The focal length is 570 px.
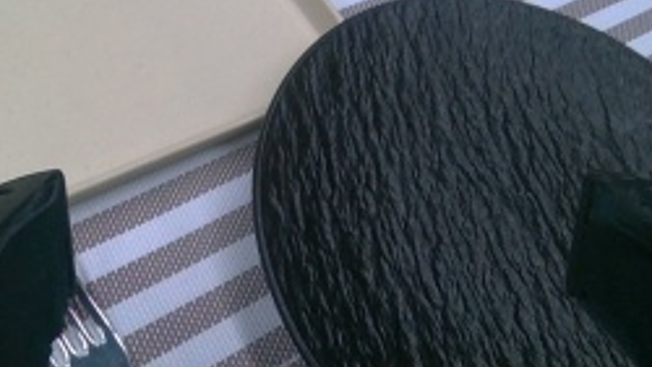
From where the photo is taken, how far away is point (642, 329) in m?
0.084

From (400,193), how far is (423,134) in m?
0.030

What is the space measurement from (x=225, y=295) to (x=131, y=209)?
0.047 meters

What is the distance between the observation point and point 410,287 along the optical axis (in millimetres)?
204

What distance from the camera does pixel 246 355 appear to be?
190 millimetres

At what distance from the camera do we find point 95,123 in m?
0.213

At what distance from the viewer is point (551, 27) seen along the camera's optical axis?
0.868 ft

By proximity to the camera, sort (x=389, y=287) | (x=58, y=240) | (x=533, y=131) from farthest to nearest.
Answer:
(x=533, y=131) → (x=389, y=287) → (x=58, y=240)

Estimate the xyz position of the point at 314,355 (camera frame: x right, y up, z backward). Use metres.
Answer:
(-0.004, -0.052, -0.173)

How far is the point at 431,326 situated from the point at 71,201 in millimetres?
133

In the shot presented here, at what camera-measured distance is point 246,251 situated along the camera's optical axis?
0.207 m

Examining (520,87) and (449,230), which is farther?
(520,87)

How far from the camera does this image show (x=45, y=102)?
21.2 centimetres

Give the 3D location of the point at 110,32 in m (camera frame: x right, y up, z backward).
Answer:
(-0.093, 0.065, -0.234)

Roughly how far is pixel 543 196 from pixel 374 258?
3.11 inches

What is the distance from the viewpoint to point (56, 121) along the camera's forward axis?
0.209m

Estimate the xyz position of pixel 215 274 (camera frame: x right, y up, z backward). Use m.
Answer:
(-0.040, -0.032, -0.200)

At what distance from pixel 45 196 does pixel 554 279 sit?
19.0 centimetres

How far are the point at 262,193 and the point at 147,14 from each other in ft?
0.359

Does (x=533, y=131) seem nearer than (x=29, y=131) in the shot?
No

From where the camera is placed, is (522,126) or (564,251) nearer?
(564,251)

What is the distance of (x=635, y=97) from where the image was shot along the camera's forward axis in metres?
0.259

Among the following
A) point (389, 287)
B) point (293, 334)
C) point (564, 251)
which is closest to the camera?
point (293, 334)
